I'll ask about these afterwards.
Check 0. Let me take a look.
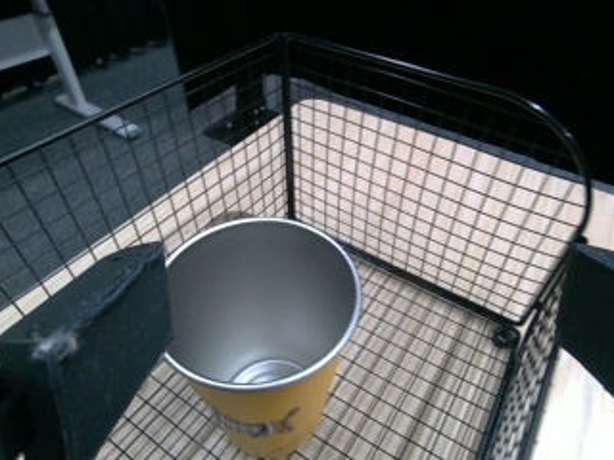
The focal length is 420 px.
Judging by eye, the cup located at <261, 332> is 0.259 meters from the camera.
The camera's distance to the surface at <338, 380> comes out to 0.265 meters.
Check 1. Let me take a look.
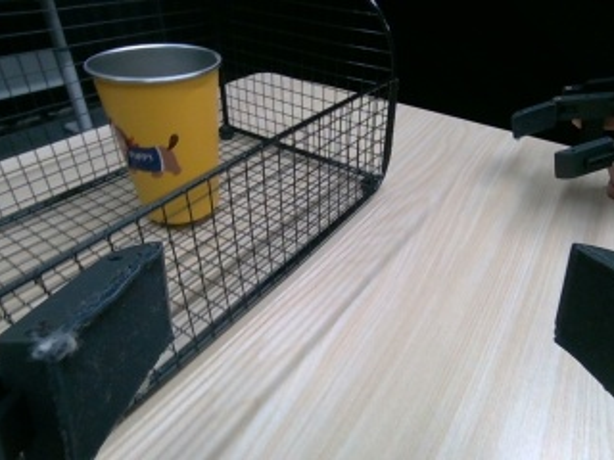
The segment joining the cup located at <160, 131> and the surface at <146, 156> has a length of 0.023 meters.
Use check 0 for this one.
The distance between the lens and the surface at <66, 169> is 1.549 meters.
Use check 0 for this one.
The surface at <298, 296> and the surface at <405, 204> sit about 0.204 meters from each other.
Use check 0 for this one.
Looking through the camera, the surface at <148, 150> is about 1.614 meters away.
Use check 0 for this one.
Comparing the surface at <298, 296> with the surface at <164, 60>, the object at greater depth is the surface at <164, 60>.
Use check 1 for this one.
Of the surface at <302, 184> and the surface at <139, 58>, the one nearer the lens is the surface at <139, 58>.
